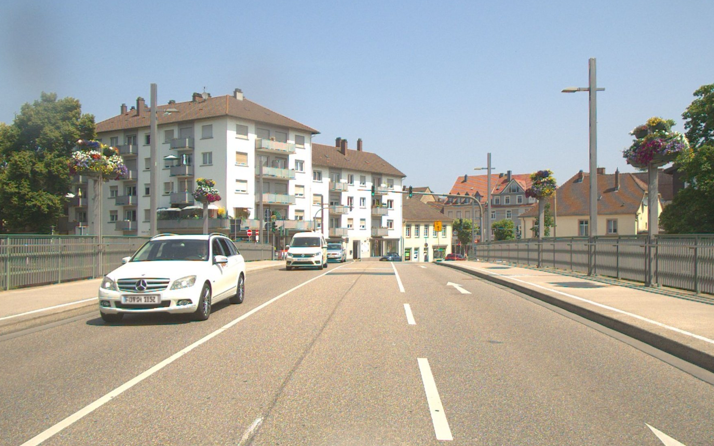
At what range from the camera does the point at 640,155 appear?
16396 mm

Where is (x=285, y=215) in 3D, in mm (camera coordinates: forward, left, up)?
(76783, 8331, 843)

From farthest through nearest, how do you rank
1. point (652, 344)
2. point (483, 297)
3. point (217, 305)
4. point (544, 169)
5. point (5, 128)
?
point (5, 128) → point (544, 169) → point (483, 297) → point (217, 305) → point (652, 344)

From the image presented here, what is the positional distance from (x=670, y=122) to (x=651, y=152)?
88 cm

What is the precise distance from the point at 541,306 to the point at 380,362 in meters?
7.04

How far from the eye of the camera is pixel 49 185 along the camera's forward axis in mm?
74737

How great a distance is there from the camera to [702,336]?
337 inches

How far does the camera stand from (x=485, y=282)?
2137 centimetres

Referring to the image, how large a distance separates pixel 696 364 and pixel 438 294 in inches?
348

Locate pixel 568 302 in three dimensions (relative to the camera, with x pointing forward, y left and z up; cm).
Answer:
(1341, -438, -156)

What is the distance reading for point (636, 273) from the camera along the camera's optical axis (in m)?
18.1

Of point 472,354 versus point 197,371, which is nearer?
point 197,371

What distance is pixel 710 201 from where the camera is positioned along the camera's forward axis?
4244 cm

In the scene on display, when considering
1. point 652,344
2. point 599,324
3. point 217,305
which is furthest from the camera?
point 217,305

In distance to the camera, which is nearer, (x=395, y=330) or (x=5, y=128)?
(x=395, y=330)

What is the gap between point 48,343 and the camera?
9152 mm

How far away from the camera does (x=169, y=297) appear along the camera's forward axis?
11.0m

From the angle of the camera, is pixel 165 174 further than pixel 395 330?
Yes

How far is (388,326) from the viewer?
10349mm

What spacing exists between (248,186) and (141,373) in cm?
6581

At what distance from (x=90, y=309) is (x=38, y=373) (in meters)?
5.98

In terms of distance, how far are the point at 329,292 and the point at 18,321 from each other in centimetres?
742

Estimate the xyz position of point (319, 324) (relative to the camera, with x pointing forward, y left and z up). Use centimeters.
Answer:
(1045, 60, -154)
